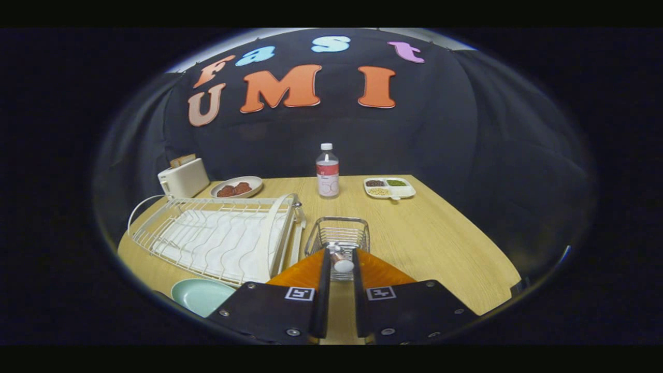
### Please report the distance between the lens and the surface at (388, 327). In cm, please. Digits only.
4.9

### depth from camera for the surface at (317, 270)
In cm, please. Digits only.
10.9

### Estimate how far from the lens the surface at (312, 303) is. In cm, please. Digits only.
6.8

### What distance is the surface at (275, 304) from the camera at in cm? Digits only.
6.4

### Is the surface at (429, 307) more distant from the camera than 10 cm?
No

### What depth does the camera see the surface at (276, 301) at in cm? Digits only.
6.7

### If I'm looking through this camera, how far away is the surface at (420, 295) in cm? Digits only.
6.5

